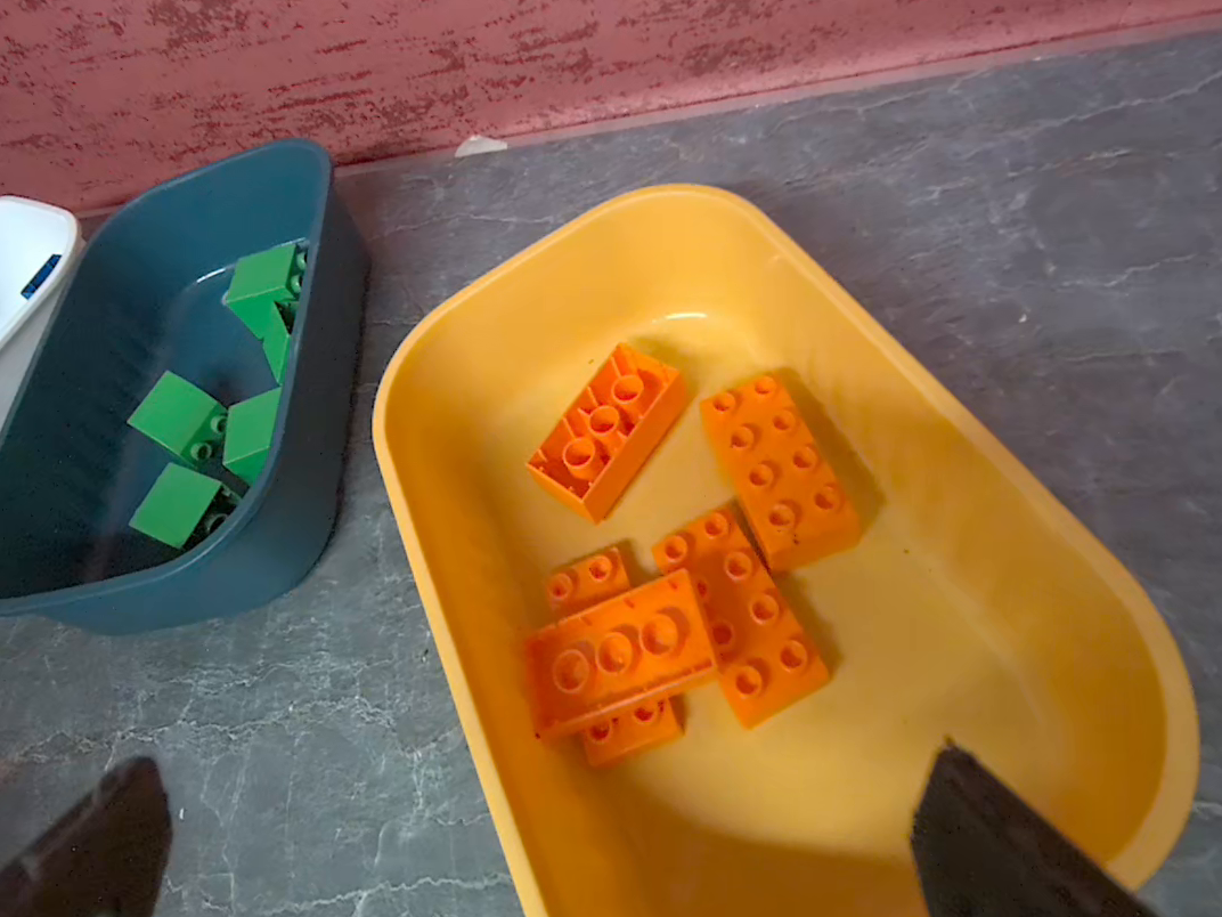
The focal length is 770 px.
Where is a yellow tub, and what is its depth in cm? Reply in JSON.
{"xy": [415, 473], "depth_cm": 28.7}
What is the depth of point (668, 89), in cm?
45.2
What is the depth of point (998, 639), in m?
0.235
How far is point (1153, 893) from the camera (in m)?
0.198
